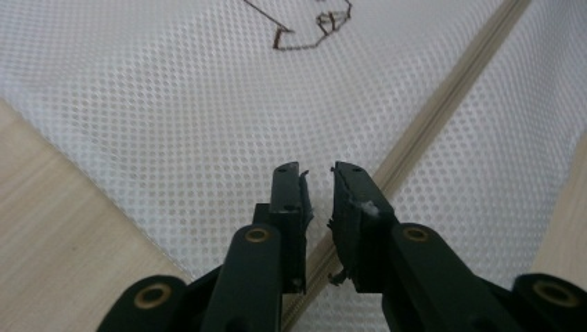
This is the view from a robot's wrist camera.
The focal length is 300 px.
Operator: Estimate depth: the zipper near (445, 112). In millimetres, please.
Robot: 147 millimetres from the camera.
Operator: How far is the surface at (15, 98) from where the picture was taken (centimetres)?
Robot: I'd estimate 14.6 centimetres.
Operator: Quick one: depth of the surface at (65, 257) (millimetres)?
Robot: Its depth is about 120 millimetres.
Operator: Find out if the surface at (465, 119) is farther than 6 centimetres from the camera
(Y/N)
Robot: Y.
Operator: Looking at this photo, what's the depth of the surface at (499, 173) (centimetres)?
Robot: Close to 13.9 centimetres.
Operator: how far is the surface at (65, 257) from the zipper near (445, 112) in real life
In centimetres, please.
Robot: My estimate is 17.9 centimetres.
